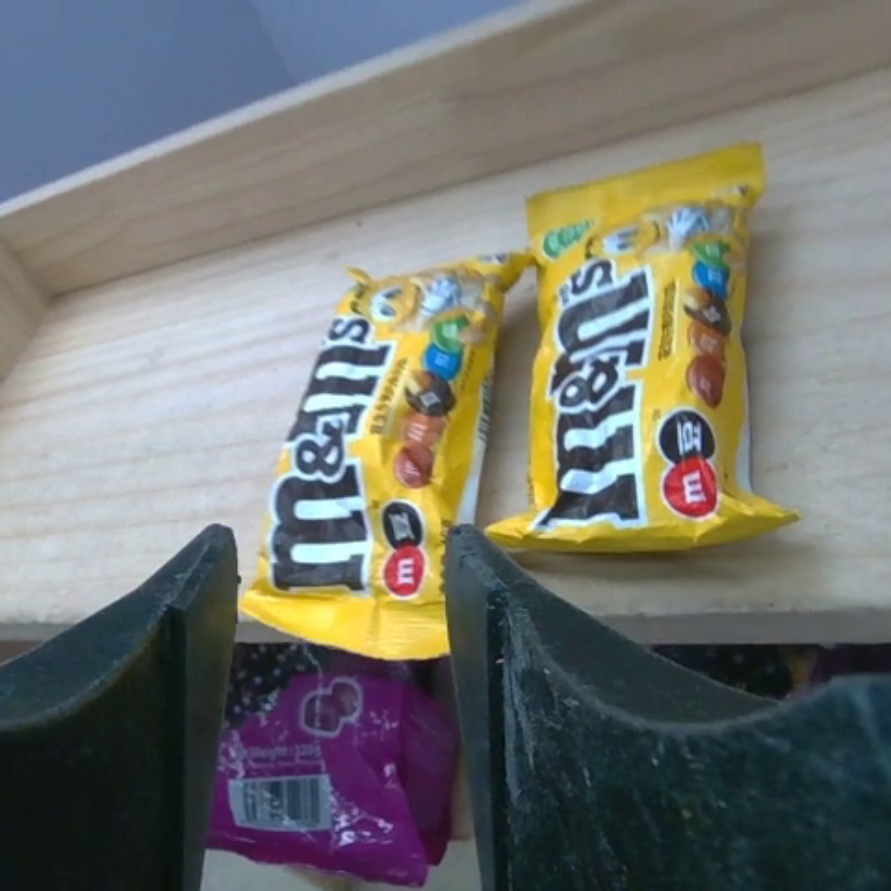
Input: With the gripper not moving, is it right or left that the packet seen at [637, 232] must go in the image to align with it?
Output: Left.
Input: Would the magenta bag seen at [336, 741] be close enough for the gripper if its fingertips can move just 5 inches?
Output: Nope.
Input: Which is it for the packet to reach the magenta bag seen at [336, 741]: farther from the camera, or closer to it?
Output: Farther.
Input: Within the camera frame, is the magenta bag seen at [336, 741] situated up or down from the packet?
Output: Down.
